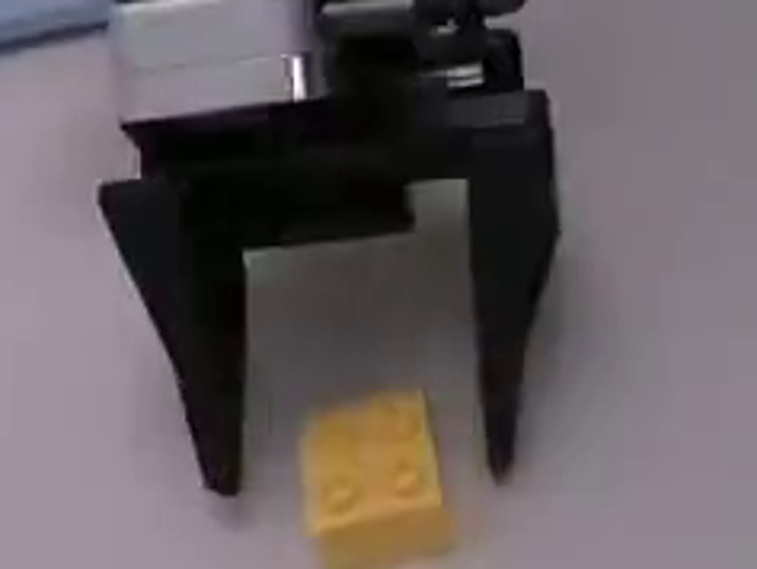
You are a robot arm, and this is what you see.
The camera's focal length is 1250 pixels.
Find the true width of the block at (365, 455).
Approximately 0.031 m.

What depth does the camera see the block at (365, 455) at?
Approximately 0.297 m.

